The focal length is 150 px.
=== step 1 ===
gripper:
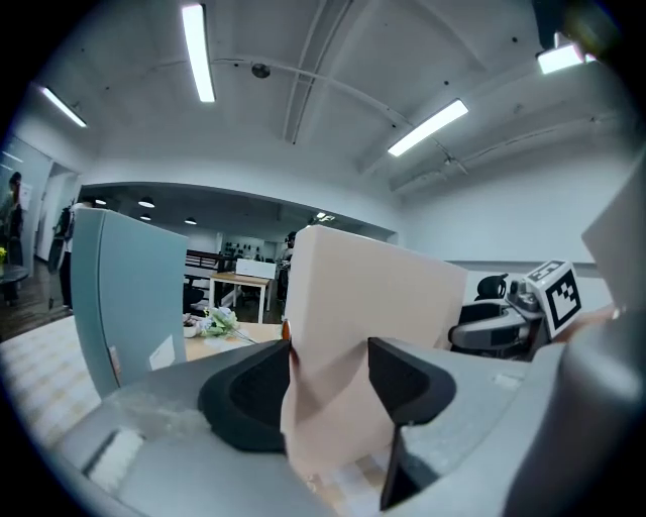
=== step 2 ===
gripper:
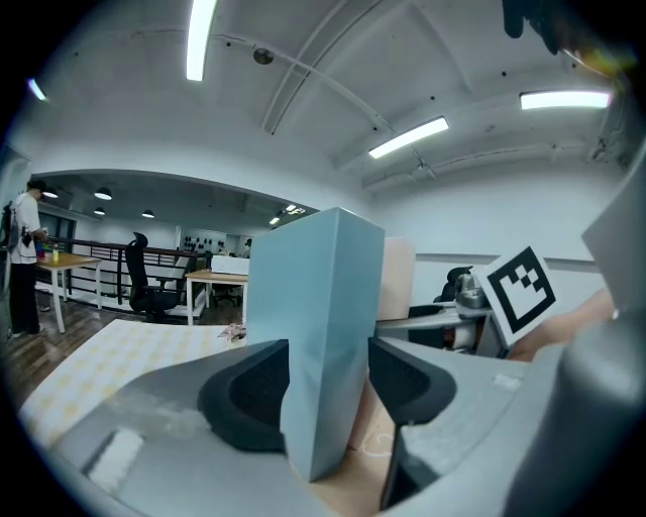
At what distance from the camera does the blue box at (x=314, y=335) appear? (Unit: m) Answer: It's roughly 0.09 metres from the lens.
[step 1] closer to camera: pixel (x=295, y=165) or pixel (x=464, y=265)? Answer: Looks like pixel (x=464, y=265).
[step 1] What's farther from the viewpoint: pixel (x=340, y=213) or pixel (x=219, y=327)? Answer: pixel (x=340, y=213)
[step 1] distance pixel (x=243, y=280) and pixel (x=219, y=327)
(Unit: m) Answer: ~1.65 metres
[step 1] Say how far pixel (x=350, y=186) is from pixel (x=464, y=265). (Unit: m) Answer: Around 2.58 metres.
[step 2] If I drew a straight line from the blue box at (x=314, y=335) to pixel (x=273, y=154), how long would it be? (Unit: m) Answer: That's roughly 3.16 metres.
